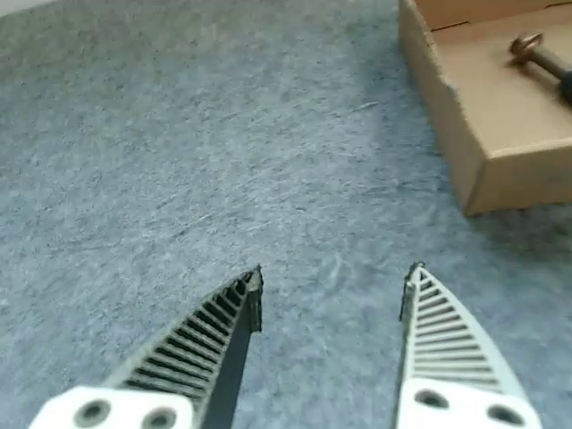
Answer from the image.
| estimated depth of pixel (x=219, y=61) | 30.6 cm |
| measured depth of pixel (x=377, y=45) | 28.1 cm |
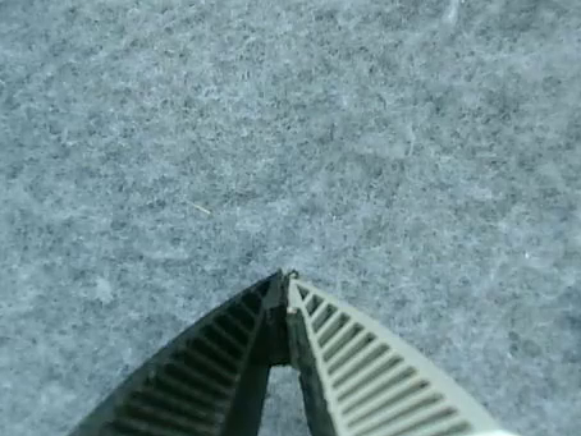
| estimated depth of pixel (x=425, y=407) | 8.8 cm |
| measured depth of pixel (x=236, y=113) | 14.2 cm |
